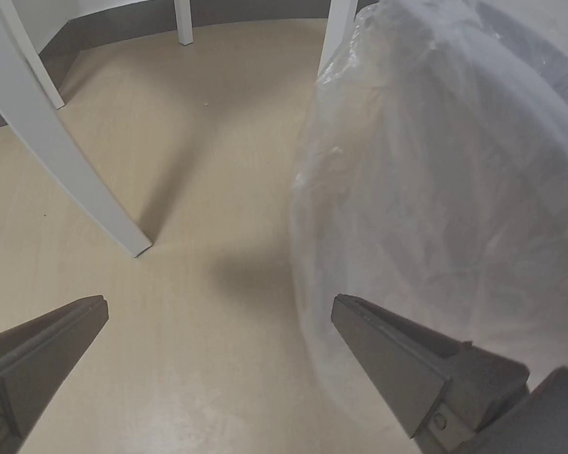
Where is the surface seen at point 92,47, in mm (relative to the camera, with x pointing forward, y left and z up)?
(410, 484, 464)

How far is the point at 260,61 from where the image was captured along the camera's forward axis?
0.44 m

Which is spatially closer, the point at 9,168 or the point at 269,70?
the point at 9,168

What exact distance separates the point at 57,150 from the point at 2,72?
0.06 m

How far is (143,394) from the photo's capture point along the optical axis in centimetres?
19.2

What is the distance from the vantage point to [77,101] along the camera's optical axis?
12.78 inches

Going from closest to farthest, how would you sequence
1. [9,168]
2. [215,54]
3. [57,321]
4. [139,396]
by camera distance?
[57,321]
[139,396]
[9,168]
[215,54]

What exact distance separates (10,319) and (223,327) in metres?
0.25

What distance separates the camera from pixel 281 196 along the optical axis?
0.31 m

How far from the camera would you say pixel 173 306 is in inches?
9.13

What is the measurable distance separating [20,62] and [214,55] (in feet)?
1.56

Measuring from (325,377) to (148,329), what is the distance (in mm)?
174

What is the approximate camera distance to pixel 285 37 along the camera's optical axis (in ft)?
1.64

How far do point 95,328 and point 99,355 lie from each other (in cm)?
18.3

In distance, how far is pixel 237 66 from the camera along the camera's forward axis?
41.9 cm

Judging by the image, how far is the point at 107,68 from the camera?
1.239 ft

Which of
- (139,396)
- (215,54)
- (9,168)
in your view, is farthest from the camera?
(215,54)

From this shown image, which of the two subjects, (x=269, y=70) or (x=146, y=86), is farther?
(x=269, y=70)

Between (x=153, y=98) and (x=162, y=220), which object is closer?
(x=162, y=220)

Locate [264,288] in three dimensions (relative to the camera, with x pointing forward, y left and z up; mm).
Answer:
(257, 18, -63)

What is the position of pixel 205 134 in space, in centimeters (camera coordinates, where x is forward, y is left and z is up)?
(33.0, 11.0, 13.3)

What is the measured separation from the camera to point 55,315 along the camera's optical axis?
0.06 metres

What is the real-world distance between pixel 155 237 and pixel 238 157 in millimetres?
151
